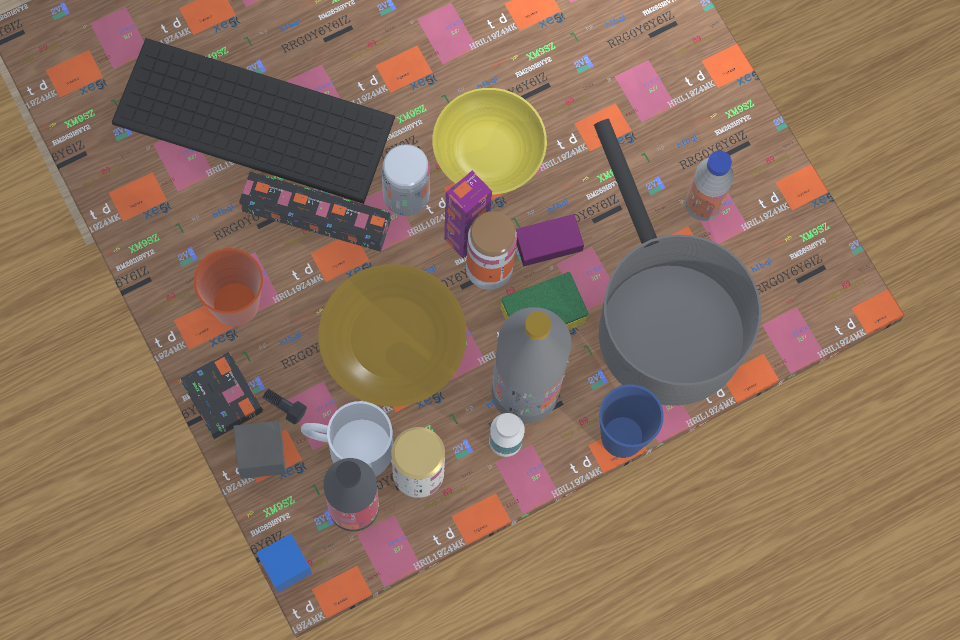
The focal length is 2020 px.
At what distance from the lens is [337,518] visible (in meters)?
2.522

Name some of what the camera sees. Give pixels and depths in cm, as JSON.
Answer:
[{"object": "bolt", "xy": [286, 406], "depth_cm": 260.2}, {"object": "cup", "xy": [629, 420], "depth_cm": 262.6}]

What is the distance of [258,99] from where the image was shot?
272.5cm

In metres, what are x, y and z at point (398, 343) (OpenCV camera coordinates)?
(-0.107, 0.031, 2.647)

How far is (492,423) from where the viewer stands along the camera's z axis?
8.396ft

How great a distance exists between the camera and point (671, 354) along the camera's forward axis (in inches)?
104.44

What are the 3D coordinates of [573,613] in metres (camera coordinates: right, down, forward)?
(0.162, 0.509, 3.503)

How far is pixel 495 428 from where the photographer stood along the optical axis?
8.358 feet

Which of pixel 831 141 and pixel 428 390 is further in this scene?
pixel 831 141

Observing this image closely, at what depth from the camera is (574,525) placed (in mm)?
3547

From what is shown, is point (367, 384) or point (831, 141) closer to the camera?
point (367, 384)

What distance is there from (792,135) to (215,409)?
863 millimetres

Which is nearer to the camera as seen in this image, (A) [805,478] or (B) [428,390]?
(B) [428,390]

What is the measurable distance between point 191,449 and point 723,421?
947mm

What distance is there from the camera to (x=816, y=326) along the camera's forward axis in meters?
2.673

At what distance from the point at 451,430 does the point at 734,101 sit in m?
0.603

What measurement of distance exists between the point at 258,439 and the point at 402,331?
9.67 inches

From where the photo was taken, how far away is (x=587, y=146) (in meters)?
2.737
